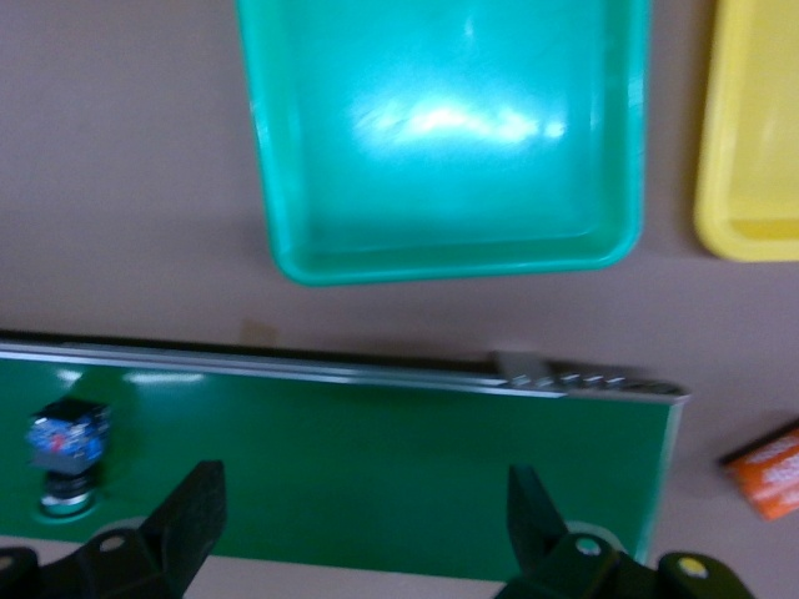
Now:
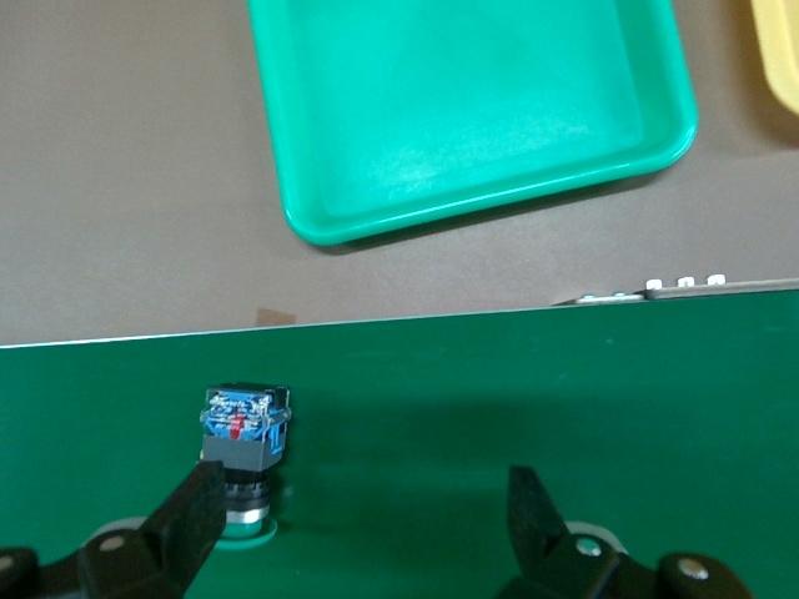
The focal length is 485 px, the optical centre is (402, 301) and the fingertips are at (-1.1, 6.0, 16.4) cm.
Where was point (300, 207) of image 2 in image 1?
[288, 249]
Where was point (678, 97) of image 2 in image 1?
[628, 213]
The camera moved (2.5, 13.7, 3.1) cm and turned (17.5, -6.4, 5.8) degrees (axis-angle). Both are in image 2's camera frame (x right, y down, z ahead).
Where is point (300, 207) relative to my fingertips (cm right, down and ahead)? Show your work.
Same point in image 1: (288, 249)
Lens distortion: small
Corrected for the turn = (288, 249) rotated by (-17.5, 6.4, -5.8) degrees = (346, 407)
Disparity in y = 407 − 207 = 200 px
Pixels from centre = 407 − 301 = 106 px
Depth = (focal length × move down − pixels from centre × move ahead) ÷ disparity = (485 × 13.7 − 106 × 3.1) ÷ 200 = (6644.5 − 328.6) ÷ 200 = 6315.9 ÷ 200 = 31.6 cm
Right of the camera = (x − centre x) × depth ÷ focal length = (300 − 402) × 31.6 ÷ 485 = -6.6 cm
Down from the camera = (y − centre y) × depth ÷ focal length = (207 − 301) × 31.6 ÷ 485 = -6.1 cm
Offset = (right, down, depth) − fingertips = (-6.6, -6.1, 31.6) − (-1.1, 6.0, 16.4) = (-5.5, -12.1, 15.2) cm
Between the fingers? no
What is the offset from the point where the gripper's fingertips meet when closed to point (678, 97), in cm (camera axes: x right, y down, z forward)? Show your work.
Same point in image 1: (628, 213)
Lens distortion: small
Corrected for the turn = (628, 213) rotated by (-17.5, 6.4, -5.8) degrees = (691, 335)
Disparity in y = 335 − 97 = 238 px
Pixels from centre = 335 − 301 = 34 px
Depth = (focal length × move down − pixels from centre × move ahead) ÷ disparity = (485 × 13.7 − 34 × 3.1) ÷ 238 = (6644.5 − 105.4) ÷ 238 = 6539.1 ÷ 238 = 27.5 cm
Right of the camera ≈ 15.8 cm
Down from the camera ≈ -11.7 cm
Offset = (right, down, depth) − fingertips = (15.8, -11.7, 27.5) − (-1.1, 6.0, 16.4) = (16.9, -17.7, 11.1) cm
Between the fingers? no
